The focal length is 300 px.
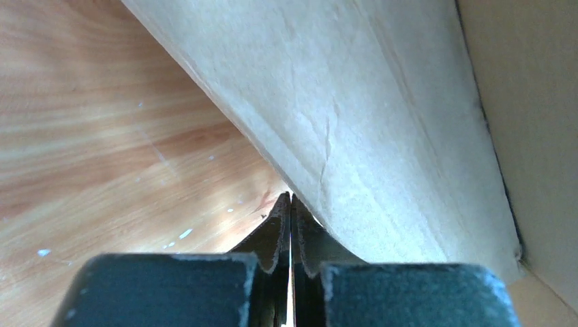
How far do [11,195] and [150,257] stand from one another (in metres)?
0.14

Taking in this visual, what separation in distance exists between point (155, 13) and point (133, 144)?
8.1 cm

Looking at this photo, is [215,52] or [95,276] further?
[215,52]

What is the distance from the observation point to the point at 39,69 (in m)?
0.14

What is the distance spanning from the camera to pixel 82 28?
15.4cm

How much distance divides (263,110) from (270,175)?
0.433 feet

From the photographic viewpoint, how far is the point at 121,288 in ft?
0.10

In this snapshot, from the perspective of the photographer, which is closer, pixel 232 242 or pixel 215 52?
pixel 215 52

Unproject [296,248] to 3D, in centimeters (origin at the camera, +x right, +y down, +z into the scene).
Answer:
(0.1, 2.4, 8.4)

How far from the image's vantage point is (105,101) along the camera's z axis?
0.16 m

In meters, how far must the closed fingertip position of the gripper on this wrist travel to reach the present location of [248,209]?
0.09

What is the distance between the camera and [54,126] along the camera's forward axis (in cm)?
14.0

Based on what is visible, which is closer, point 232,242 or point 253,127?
point 253,127

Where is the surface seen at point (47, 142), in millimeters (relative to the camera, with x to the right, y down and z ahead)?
(-116, -11, 137)

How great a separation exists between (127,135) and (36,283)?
80 mm

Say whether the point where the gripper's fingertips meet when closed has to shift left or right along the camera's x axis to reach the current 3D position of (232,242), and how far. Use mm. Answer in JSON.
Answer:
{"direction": "left", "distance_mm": 43}

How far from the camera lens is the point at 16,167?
128 mm

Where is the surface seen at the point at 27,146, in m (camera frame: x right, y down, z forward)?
(-0.120, -0.009, 0.131)

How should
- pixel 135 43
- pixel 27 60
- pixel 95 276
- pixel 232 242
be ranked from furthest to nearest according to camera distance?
1. pixel 232 242
2. pixel 135 43
3. pixel 27 60
4. pixel 95 276

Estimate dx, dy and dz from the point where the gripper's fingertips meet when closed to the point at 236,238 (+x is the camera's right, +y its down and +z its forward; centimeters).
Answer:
(-4.1, 3.5, 6.6)

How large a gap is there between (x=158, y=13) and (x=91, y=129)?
7.7 centimetres

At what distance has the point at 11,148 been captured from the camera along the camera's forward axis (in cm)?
12.7

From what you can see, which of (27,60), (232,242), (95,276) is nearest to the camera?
(95,276)

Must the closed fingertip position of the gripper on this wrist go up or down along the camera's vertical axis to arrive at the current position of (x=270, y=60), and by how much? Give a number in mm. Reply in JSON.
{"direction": "up", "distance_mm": 59}

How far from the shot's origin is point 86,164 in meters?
0.15

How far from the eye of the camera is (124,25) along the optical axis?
0.563ft

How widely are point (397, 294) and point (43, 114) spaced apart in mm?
171
